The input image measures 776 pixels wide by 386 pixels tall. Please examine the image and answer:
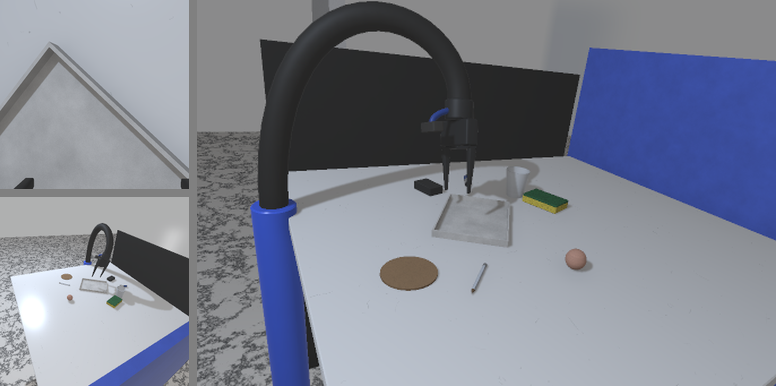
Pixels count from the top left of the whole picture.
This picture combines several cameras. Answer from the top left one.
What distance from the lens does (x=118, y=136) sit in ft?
0.671

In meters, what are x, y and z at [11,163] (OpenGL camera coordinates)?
(-0.088, -0.073, -0.243)

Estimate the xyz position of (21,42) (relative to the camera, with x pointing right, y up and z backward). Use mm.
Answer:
(-79, 56, -244)

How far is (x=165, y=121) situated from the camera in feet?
0.635

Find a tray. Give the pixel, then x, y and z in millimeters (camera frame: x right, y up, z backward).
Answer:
[73, 147], at (-20, -52, -219)

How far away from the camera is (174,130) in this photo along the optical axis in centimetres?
19.1

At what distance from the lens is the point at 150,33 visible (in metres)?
0.198

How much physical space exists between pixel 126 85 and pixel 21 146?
129mm

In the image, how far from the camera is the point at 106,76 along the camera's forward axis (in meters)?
0.212

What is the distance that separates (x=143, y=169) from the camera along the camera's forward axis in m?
0.197

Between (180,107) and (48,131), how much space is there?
0.425ft

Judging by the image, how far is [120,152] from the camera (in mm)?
204

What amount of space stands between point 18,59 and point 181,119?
0.177 m

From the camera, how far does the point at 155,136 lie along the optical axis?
196 millimetres
